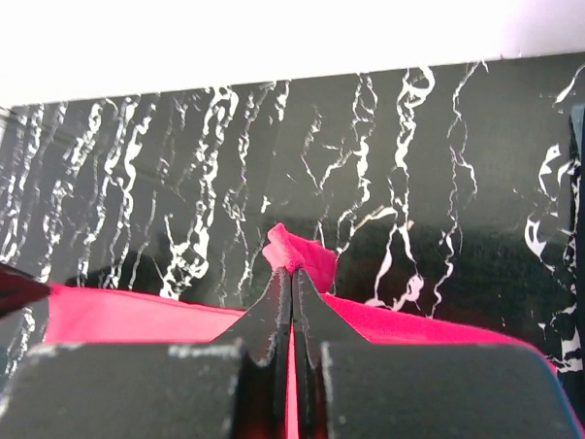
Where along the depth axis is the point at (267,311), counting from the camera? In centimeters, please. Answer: About 10 cm.
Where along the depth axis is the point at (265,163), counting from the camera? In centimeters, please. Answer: About 38 cm.
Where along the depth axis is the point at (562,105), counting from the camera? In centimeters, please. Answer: About 26 cm.
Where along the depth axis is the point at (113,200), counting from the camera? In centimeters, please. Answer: About 49 cm.
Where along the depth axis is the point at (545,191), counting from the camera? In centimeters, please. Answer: About 26 cm.
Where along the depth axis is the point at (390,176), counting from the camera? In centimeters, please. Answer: About 31 cm.
